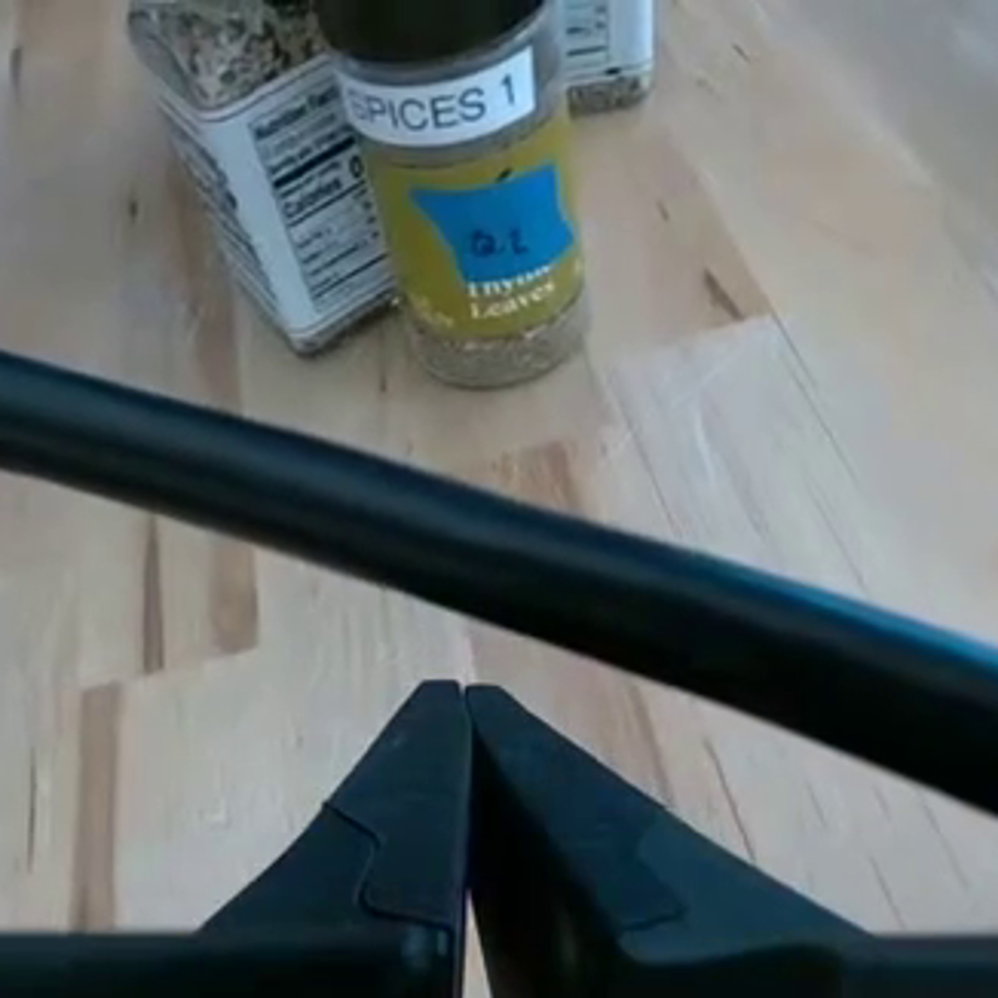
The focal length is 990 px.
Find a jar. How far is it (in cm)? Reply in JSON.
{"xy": [451, 81], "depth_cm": 17.2}
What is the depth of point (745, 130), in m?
0.267
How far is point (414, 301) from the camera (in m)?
0.221
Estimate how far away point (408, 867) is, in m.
0.065
